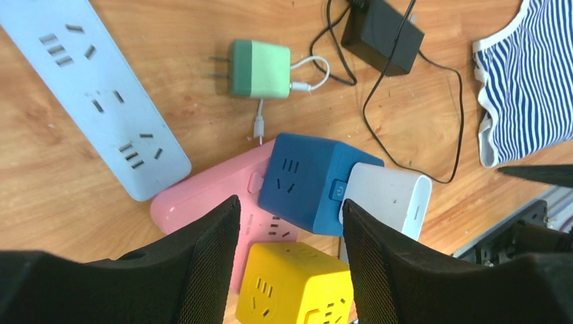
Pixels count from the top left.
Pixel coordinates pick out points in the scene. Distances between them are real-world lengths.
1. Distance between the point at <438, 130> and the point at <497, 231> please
My estimate is 8.8 in.
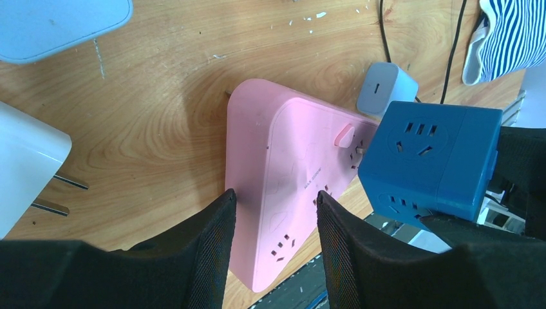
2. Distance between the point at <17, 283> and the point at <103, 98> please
My estimate is 4.2 in.
